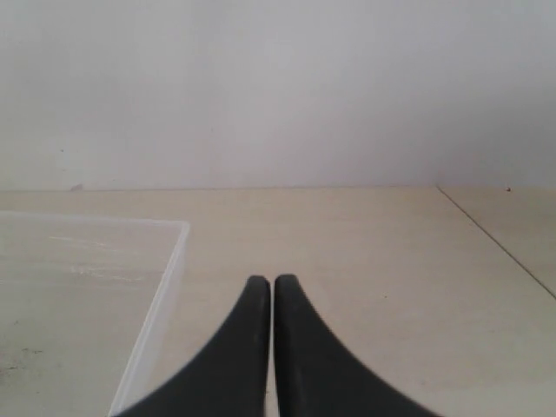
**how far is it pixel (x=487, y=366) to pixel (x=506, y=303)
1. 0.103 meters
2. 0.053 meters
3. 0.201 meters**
1

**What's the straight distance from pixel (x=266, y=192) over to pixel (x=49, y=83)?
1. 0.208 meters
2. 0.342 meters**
2

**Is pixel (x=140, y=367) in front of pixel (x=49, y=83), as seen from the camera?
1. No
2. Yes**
2

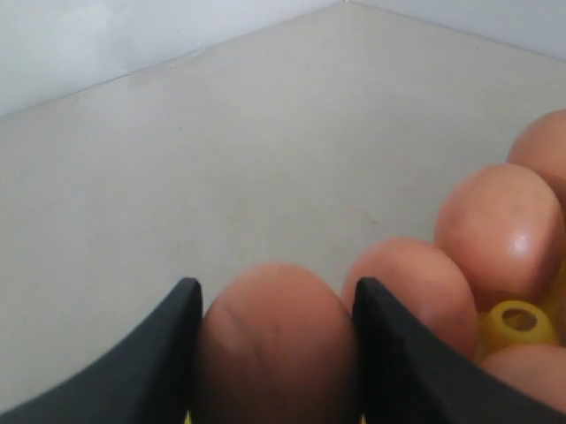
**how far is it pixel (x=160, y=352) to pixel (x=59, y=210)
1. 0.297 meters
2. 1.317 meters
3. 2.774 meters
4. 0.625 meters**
1

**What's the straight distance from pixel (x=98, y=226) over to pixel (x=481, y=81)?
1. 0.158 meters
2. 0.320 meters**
2

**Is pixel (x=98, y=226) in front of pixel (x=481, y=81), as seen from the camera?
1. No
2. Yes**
2

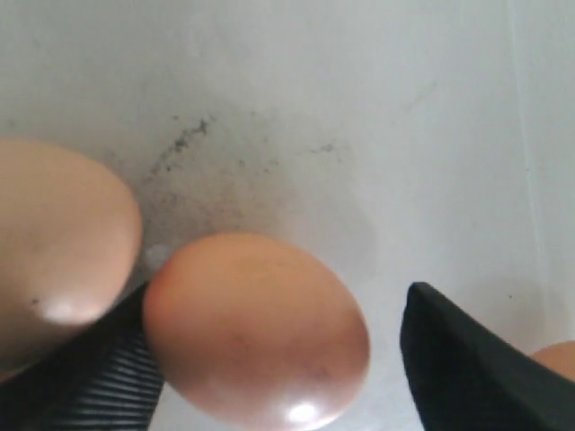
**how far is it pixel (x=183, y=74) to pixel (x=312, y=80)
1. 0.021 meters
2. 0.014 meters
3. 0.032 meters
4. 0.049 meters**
3

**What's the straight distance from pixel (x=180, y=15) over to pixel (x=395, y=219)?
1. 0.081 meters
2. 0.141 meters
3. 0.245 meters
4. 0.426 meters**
1

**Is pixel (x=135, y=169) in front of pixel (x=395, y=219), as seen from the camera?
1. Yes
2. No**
1

